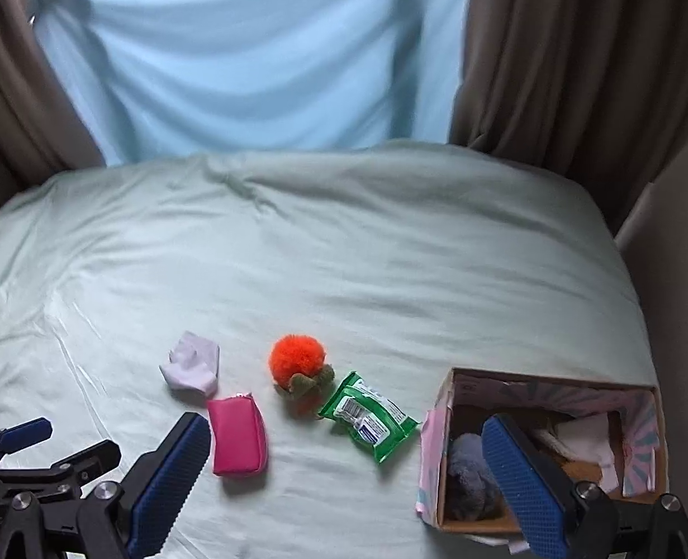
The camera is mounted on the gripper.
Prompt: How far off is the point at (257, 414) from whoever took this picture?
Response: Relative to the camera, the point at (257, 414) sits at a depth of 39.0 centimetres.

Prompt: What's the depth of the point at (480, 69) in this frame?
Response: The depth of the point at (480, 69) is 54.4 centimetres.

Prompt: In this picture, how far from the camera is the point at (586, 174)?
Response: Along the camera's viewing axis, the point at (586, 174) is 70.5 centimetres out.

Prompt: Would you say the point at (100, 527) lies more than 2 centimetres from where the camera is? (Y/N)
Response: Y

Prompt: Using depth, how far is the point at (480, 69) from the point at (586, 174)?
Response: The straight-line distance between the point at (480, 69) and the point at (586, 174) is 41.5 centimetres.

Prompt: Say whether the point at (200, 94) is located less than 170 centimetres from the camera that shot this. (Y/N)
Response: Y

